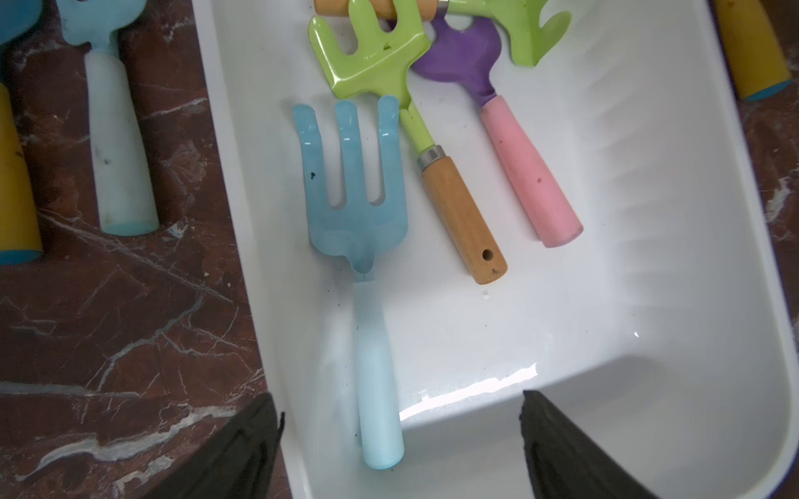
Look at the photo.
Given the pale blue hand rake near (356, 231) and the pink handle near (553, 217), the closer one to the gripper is the pale blue hand rake.
